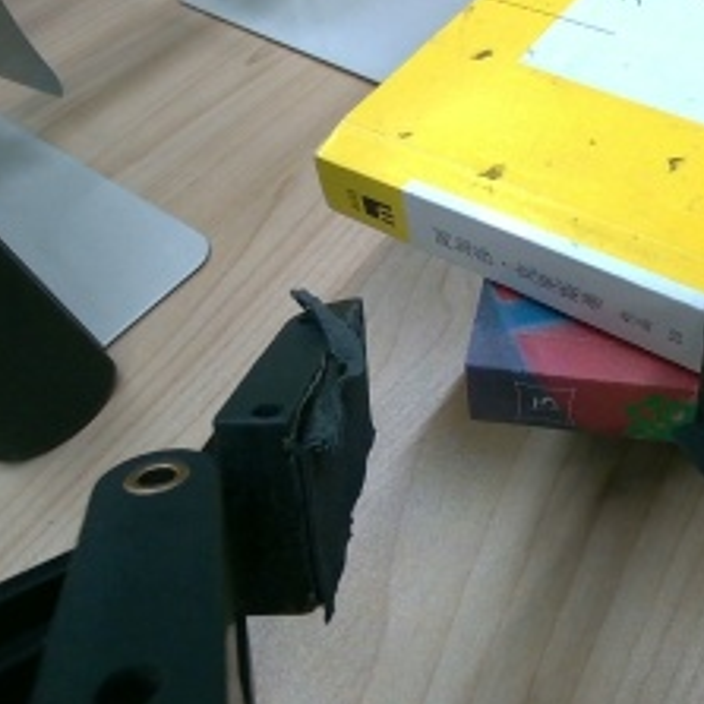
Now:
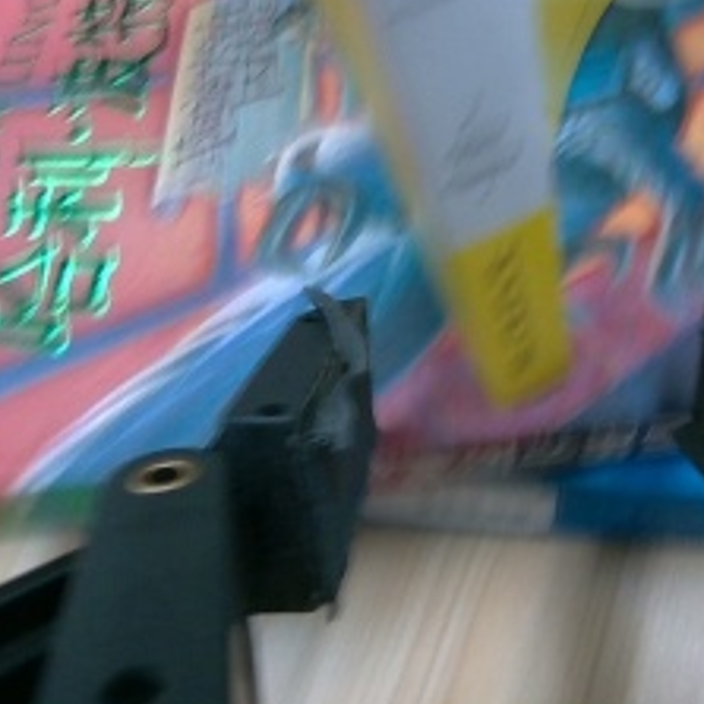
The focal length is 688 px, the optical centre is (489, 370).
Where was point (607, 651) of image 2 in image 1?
out of view
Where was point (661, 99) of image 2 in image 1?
out of view
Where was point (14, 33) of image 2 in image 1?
out of view
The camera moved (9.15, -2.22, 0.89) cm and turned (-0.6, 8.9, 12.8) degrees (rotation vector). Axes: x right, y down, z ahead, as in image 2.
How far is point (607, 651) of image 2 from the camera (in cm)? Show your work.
Match in image 1: out of view, so can't triangulate
Estimated depth ≈ 13.4 cm
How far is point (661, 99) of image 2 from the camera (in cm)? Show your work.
Match in image 1: out of view, so can't triangulate
Estimated depth ≈ 14.7 cm
